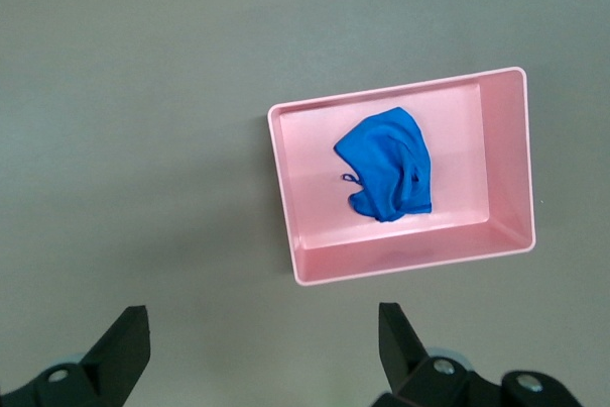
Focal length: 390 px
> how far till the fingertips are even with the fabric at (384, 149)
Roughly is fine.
16 in.
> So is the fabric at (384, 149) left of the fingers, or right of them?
Right.
